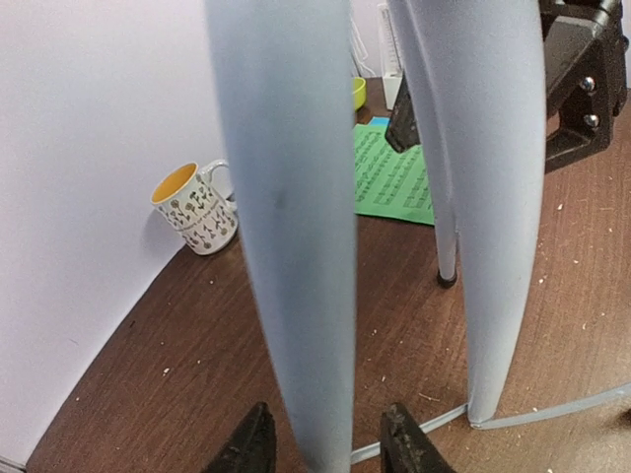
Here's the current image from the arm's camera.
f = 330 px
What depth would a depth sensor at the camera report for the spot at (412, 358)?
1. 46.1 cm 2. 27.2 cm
2

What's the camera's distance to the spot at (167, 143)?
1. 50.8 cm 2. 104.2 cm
1

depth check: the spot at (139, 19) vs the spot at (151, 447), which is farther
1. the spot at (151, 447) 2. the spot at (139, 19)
2

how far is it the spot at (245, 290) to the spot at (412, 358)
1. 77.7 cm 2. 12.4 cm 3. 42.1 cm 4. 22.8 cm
4

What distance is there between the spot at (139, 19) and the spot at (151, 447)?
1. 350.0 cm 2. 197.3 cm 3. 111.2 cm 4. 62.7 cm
4

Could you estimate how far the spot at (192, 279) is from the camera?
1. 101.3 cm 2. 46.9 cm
2

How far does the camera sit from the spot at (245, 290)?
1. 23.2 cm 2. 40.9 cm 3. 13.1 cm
2

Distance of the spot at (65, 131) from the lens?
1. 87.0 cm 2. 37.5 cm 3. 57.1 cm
2

